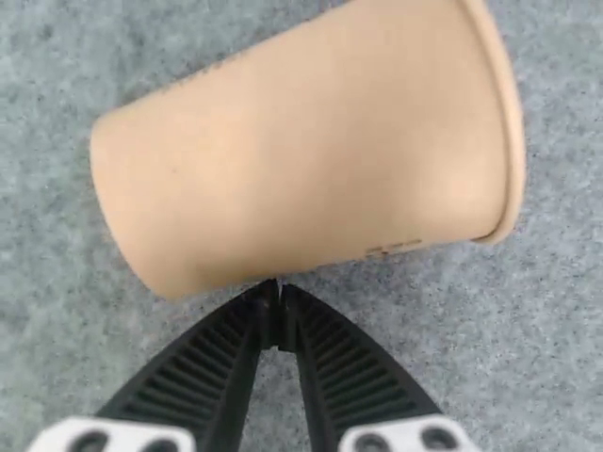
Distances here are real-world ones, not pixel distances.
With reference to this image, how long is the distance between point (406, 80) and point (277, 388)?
109 millimetres

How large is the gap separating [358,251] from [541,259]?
0.086 metres

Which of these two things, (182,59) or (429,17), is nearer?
(429,17)

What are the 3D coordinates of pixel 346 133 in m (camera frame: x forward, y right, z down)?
(0.091, 0.010, -0.019)

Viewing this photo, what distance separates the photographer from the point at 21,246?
143 mm

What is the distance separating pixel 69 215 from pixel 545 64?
0.172 meters

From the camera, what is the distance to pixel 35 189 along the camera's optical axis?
143 millimetres

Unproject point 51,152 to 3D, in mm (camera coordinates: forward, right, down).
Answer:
(143, -82, -23)

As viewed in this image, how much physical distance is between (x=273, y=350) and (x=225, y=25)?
4.38 inches

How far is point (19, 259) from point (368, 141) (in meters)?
0.123

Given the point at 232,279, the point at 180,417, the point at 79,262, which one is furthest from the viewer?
the point at 79,262

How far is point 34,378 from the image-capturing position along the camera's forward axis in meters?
0.143

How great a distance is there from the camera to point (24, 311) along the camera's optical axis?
0.468 feet

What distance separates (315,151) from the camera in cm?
9.3

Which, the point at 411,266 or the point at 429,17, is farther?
the point at 411,266

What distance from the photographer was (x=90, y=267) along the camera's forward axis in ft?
0.472

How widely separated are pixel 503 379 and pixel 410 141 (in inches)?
4.29

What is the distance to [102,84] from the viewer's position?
5.64 inches

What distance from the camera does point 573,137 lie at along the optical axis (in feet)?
0.499

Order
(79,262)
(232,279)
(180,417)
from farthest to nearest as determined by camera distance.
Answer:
1. (79,262)
2. (232,279)
3. (180,417)

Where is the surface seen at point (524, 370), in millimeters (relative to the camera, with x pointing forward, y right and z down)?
(153, 80, 53)

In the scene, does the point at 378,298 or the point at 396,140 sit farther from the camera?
the point at 378,298

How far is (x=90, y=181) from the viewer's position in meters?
0.143
